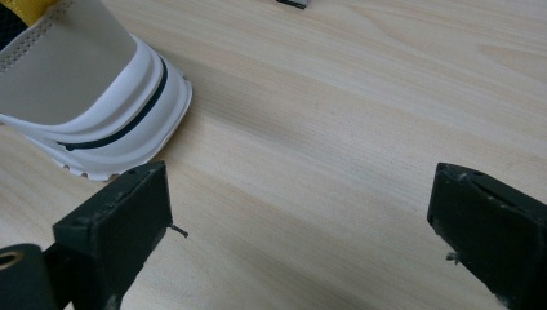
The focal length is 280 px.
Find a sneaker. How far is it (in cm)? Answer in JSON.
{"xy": [96, 94], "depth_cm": 12.0}
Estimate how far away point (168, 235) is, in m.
0.141
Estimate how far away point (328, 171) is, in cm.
15.0
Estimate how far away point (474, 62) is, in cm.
17.3
